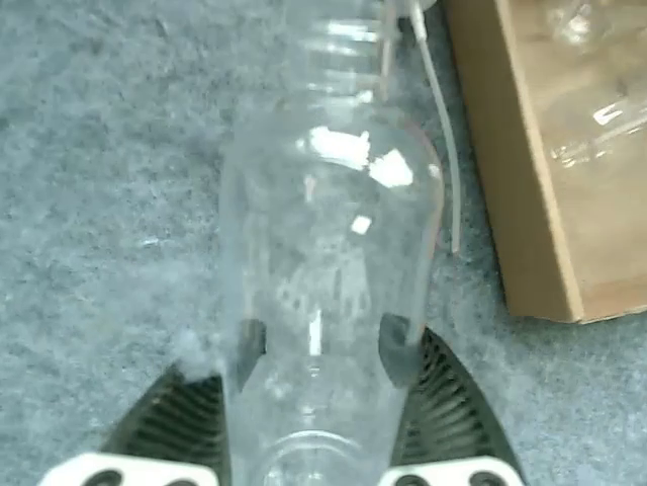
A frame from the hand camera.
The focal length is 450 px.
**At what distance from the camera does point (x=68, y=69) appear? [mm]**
approximately 175 mm

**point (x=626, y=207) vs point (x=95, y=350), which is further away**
point (x=626, y=207)

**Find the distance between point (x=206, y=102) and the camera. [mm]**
approximately 184 mm

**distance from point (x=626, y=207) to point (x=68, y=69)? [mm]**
approximately 247 mm

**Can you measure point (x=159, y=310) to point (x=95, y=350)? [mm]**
approximately 26 mm

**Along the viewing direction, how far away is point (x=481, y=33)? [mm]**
approximately 180 mm

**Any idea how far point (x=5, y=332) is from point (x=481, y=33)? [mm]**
approximately 211 mm

